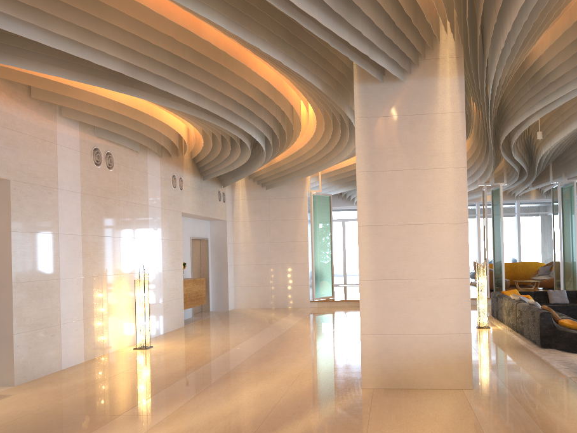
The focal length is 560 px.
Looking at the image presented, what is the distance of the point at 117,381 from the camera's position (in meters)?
7.26

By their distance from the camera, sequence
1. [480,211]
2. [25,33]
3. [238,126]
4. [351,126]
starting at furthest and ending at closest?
[480,211]
[351,126]
[238,126]
[25,33]

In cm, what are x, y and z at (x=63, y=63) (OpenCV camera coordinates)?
(-236, -160, 619)

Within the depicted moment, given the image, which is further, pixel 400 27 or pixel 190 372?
pixel 190 372

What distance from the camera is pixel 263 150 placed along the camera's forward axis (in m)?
11.5

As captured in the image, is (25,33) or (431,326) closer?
(25,33)

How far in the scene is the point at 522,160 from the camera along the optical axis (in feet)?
41.7

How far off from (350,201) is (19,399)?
1663cm

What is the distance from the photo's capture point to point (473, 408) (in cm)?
537

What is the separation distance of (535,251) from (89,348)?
737 inches

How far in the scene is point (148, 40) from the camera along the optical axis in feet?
19.2

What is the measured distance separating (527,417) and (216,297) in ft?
39.8

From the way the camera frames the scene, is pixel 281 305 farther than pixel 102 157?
Yes

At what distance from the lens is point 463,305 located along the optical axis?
6.19 meters

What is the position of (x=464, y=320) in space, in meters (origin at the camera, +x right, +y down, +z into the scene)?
(1.98, 1.17, 6.18)

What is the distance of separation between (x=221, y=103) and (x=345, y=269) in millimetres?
16720

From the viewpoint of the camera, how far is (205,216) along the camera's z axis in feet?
47.9

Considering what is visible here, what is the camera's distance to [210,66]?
687 cm

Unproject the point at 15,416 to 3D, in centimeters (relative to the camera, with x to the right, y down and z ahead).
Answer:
(-276, 203, 575)

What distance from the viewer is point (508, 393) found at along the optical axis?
5.89 m

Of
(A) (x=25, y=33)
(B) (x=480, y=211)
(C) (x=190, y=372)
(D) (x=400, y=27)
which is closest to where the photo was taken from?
(A) (x=25, y=33)

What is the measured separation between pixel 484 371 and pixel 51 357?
5.89 meters

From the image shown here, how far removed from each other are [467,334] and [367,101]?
9.45 feet
